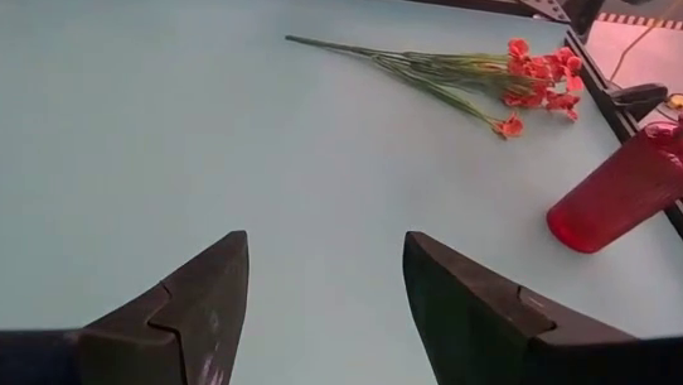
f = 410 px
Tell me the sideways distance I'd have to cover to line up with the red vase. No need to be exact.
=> right: 0.24 m
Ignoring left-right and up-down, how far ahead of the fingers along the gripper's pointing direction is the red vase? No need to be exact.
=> ~0.18 m
